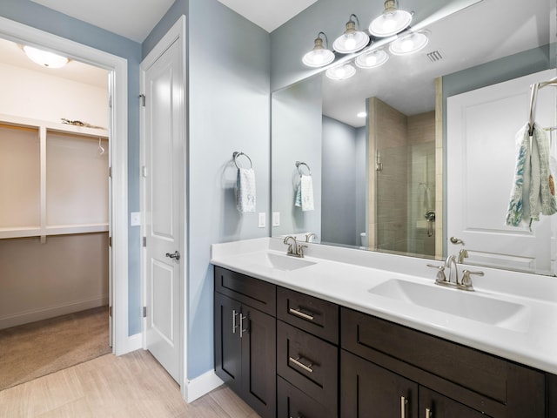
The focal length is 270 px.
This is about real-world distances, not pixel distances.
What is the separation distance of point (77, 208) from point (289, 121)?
8.72ft

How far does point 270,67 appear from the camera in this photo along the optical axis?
7.16ft

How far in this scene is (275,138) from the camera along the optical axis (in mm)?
2160

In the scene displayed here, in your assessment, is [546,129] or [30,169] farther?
[30,169]

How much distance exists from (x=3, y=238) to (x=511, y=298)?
3668 millimetres

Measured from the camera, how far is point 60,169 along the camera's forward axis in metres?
2.95

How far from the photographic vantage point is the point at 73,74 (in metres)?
2.85

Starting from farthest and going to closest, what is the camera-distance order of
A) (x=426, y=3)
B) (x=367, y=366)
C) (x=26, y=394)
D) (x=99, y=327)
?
1. (x=99, y=327)
2. (x=26, y=394)
3. (x=426, y=3)
4. (x=367, y=366)

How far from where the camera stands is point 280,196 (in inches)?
84.4

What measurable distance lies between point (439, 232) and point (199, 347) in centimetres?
159

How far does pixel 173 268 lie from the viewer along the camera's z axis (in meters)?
1.87

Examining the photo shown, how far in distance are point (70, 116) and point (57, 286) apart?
1876 mm

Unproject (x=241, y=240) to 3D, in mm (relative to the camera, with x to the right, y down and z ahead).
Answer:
(-272, 234, 1978)

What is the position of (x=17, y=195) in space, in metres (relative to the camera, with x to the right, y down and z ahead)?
(-2.63, -0.14, 2.71)

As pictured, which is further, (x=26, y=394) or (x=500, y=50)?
(x=26, y=394)

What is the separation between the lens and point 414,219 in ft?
4.59

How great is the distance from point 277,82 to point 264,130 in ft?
1.27

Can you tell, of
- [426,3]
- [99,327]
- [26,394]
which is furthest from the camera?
[99,327]

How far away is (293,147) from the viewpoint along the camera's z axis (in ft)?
6.80

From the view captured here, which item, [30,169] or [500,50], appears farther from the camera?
[30,169]

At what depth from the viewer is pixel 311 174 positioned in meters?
1.98

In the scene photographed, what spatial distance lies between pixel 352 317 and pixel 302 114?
4.92ft

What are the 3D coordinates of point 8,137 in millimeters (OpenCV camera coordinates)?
(-2671, -710, 2654)
